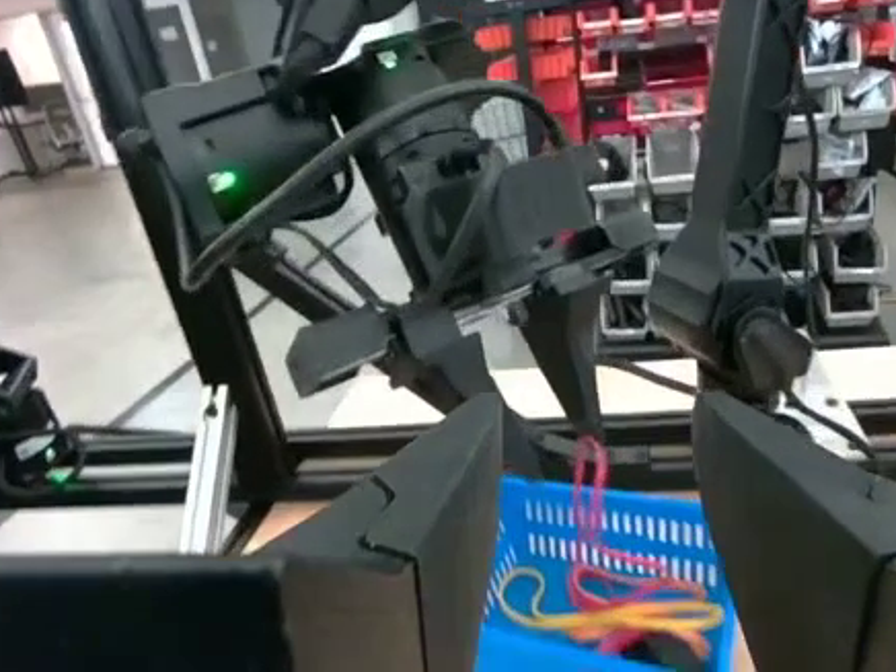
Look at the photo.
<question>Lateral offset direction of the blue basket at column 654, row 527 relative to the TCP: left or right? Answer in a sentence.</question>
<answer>In this image, the blue basket at column 654, row 527 sits on the gripper's right.</answer>
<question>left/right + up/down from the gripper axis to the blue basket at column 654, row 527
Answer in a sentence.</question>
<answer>Aligning the claw with the blue basket at column 654, row 527 in the gripper frame takes 62 mm to the right and 205 mm down.</answer>
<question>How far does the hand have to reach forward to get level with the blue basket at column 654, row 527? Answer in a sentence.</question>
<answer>The approach-axis offset between the TCP and the blue basket at column 654, row 527 is 225 mm.</answer>
